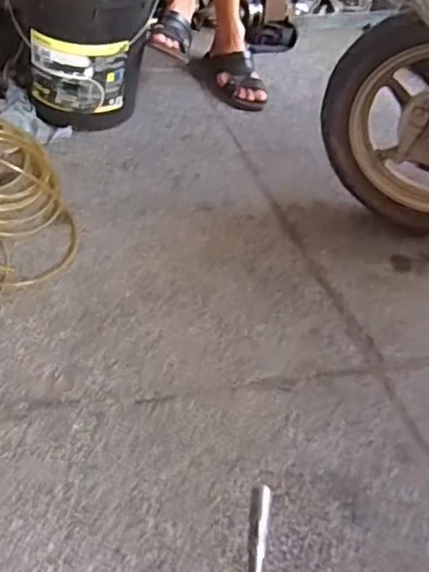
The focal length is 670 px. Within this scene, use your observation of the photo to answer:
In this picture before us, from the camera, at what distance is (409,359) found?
3.889ft

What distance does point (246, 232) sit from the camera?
1.321 m

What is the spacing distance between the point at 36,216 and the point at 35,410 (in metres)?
0.424

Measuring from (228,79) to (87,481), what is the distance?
111.6 cm

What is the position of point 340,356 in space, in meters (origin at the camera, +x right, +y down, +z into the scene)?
(0.198, 0.106, 1.148)

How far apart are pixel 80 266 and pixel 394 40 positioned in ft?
2.258

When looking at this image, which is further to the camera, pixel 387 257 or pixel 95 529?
pixel 387 257

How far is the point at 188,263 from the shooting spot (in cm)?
123.5

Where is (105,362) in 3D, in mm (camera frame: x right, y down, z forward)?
(-174, 114, 1056)

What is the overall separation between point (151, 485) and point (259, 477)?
148 millimetres

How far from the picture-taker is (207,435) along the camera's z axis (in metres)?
1.012

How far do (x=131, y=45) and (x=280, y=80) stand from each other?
1.824ft

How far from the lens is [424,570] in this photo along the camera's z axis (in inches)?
37.32

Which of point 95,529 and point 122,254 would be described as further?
point 122,254

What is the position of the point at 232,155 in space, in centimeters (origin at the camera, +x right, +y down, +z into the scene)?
(3.9, -30.2, 151.4)

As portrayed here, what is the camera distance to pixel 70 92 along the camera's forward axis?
1.386 metres

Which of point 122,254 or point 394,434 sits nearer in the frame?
point 394,434

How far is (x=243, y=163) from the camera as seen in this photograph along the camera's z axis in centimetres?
149.6

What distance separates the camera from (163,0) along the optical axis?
156.7 centimetres

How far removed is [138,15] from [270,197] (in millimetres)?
475

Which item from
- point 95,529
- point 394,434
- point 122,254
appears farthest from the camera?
point 122,254

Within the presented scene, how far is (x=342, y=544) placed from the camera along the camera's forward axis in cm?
93.2

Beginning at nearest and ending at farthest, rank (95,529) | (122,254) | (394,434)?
(95,529)
(394,434)
(122,254)
